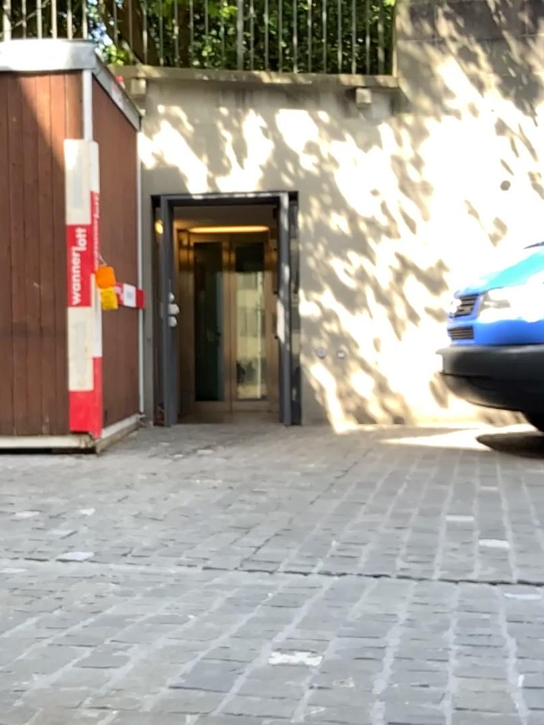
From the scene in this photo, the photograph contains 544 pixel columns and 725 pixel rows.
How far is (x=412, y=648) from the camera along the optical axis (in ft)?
6.91

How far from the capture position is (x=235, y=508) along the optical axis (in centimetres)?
424

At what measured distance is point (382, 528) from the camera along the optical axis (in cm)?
385

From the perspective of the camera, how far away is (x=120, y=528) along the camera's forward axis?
3.74 m

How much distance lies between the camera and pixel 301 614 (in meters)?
2.45

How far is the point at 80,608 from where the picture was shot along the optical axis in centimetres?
247

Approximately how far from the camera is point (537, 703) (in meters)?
1.72
